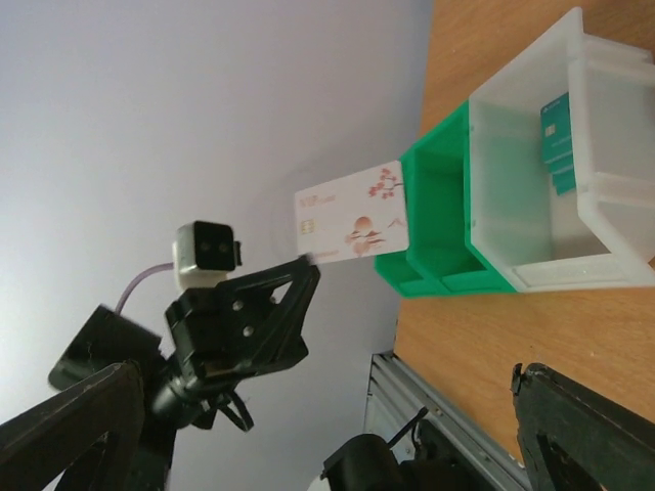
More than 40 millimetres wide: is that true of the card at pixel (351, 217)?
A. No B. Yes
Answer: B
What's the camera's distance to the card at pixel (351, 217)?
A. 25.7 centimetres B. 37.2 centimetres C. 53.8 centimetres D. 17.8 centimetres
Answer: A
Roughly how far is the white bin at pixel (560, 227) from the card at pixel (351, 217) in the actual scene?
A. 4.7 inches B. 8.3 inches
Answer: B
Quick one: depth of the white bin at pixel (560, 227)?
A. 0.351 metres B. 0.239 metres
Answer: A
